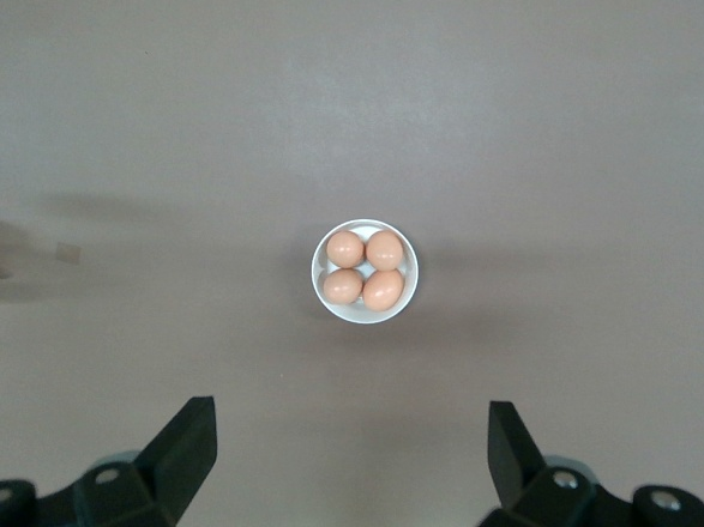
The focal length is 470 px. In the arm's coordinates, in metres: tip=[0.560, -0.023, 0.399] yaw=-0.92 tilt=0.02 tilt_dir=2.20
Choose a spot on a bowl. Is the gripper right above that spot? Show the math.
Bowl: at (355, 312)
Going straight down, the gripper lands at: (380, 259)
Gap right in the picture ≈ -0.031 m
Gap up in the picture ≈ -0.063 m
Picture right, in the arm's axes = (cos(yaw), sin(yaw)) = (cos(-0.92), sin(-0.92)) = (0.606, -0.796)
Picture up, in the arm's axes = (-sin(yaw), cos(yaw)) = (0.796, 0.606)
Move = gap right × picture right + gap up × picture up = -0.031 × (0.606, -0.796) + (-0.063) × (0.796, 0.606) = (-0.069, -0.014) m
Goal = tip + move = (0.560, -0.023) + (-0.069, -0.014) = (0.491, -0.037) m
Length of the move = √((-0.069)² + (-0.014)²) = 0.070 m
Lined up (within 0.02 m)? 0.070 ≥ 0.02, so no
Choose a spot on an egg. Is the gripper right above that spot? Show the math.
Egg: at (385, 246)
Going straight down, the gripper lands at: (380, 259)
Gap right in the picture ≈ 0.005 m
Gap up in the picture ≈ 0.014 m
Picture right, in the arm's axes = (cos(yaw), sin(yaw)) = (cos(-0.92), sin(-0.92)) = (0.606, -0.796)
Picture up, in the arm's axes = (-sin(yaw), cos(yaw)) = (0.796, 0.606)
Move = gap right × picture right + gap up × picture up = 0.005 × (0.606, -0.796) + 0.014 × (0.796, 0.606) = (0.014, 0.005) m
Goal = tip + move = (0.560, -0.023) + (0.014, 0.005) = (0.574, -0.018) m
Length of the move = √(0.014² + 0.005²) = 0.015 m
Lined up (within 0.02 m)? 0.015 < 0.02, so yes
